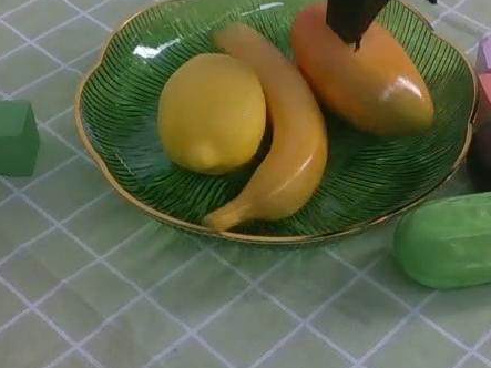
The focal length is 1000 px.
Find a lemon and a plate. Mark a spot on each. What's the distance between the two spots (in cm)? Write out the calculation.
Lemon: at (212, 119), depth ≈ 57.2 cm
Plate: at (389, 172), depth ≈ 61.6 cm
Gap in the image plane ≈ 11.0 cm
Depth gap = 61.6 - 57.2 = 4.4 cm
Distance = √(gap in the image plane² + depth gap²) = √(11.0² + 4.4²) = 11.8 cm
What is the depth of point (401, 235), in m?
0.554
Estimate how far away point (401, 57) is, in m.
0.629
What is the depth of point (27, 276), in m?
0.578
